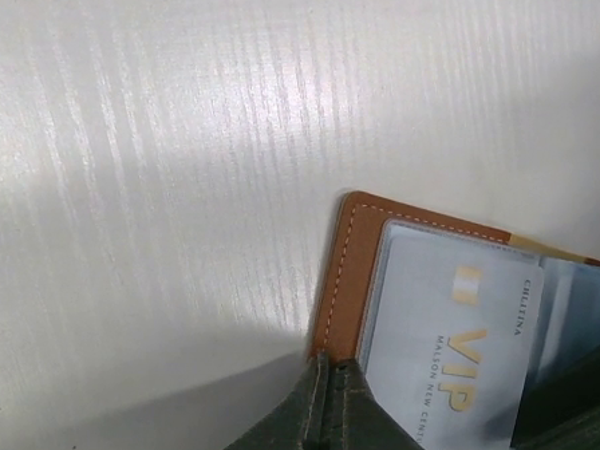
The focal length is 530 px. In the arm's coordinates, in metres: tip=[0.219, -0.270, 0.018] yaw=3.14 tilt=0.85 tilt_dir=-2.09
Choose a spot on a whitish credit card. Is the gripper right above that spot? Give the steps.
Whitish credit card: pixel (454, 304)
Going straight down, the gripper lands at: (328, 365)
Gap right in the picture ~ 0.037 m
Gap up in the picture ~ 0.017 m
Picture right, in the arm's axes = (cos(yaw), sin(yaw)) = (cos(3.14), sin(3.14)) = (-1.000, 0.002)
Picture up, in the arm's axes = (-sin(yaw), cos(yaw)) = (-0.002, -1.000)
Move = gap right * picture right + gap up * picture up = 0.037 * (-1.000, 0.002) + 0.017 * (-0.002, -1.000) = (-0.037, -0.017) m
New position = tip + move = (0.219, -0.270) + (-0.037, -0.017) = (0.182, -0.287) m
Length of the move = sqrt((-0.037)**2 + (-0.017)**2) = 0.041 m
Lined up (within 0.02 m)? 0.041 >= 0.02, so no
